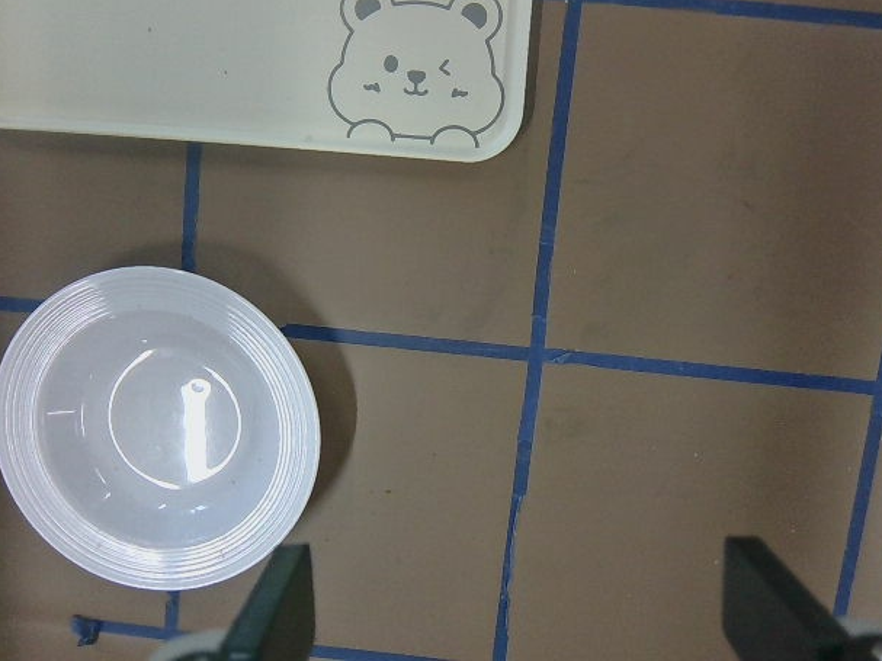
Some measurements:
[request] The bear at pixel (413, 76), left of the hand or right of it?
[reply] Left
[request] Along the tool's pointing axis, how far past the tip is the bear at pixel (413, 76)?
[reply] 12.1 inches
